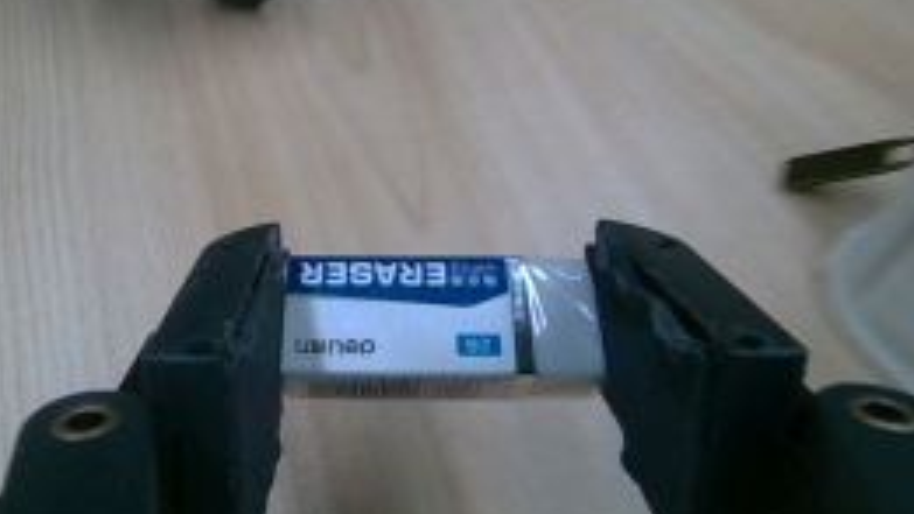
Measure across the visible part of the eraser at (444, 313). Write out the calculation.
True size ≈ 1.7 cm
Endpoints: (444, 257), (444, 396)
Size in pixels = 396 - 257 = 139 px
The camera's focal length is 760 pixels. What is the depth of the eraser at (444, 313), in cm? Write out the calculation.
Distance from the camera = focal length * true size / size in pixels = 760 * 1.7 / 139 = 9.3 cm
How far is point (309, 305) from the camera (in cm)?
9.3
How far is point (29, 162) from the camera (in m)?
0.168
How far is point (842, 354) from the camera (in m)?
0.148
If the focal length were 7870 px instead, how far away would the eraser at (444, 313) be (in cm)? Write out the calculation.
Distance from the camera = focal length * true size / size in pixels = 7870 * 1.7 / 139 = 96.3 cm
